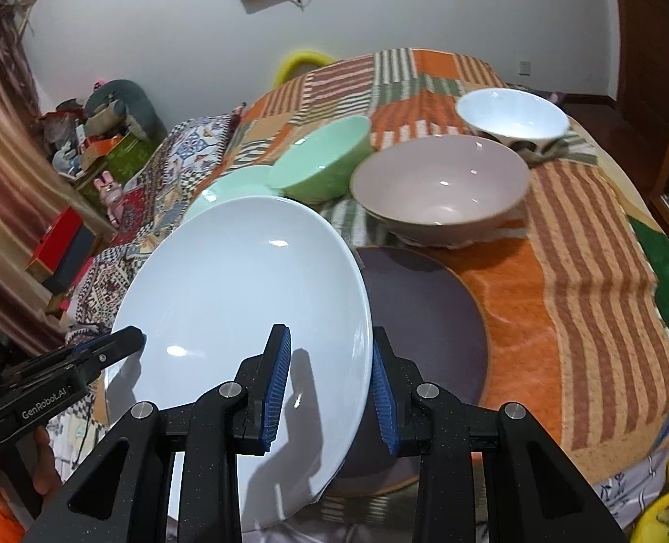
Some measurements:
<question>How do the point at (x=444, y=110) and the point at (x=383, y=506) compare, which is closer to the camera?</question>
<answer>The point at (x=383, y=506)</answer>
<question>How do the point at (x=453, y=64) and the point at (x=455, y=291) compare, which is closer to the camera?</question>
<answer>The point at (x=455, y=291)</answer>
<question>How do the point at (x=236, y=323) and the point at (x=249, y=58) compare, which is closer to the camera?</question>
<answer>The point at (x=236, y=323)</answer>
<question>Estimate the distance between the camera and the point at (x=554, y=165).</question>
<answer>23.7 cm</answer>
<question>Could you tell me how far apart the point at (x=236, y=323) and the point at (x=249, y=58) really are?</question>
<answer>157.0 cm</answer>
